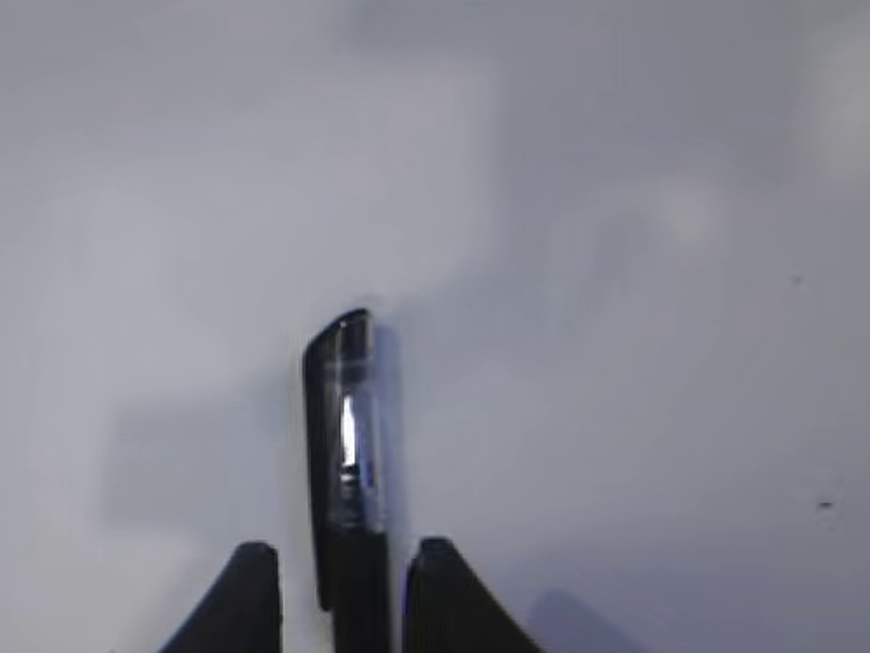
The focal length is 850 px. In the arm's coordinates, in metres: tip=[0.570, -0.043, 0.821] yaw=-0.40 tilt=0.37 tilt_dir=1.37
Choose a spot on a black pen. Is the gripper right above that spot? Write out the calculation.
Black pen: at (338, 362)
Spot straight below the gripper: (344, 522)
Gap right in the image: about -0.001 m
Gap up in the image: about 0.028 m
Image right, in the arm's axes = (cos(yaw), sin(yaw)) = (cos(-0.40), sin(-0.40)) = (0.921, -0.389)
Image up, in the arm's axes = (-sin(yaw), cos(yaw)) = (0.389, 0.921)
Move = gap right * image right + gap up * image up = -0.001 * (0.921, -0.389) + 0.028 * (0.389, 0.921) = (0.010, 0.026) m
New position = tip + move = (0.570, -0.043) + (0.010, 0.026) = (0.580, -0.017) m
Distance to move = sqrt(0.010^2 + 0.026^2) = 0.028 m
Lined up (within 0.02 m)? 0.028 >= 0.02, so no
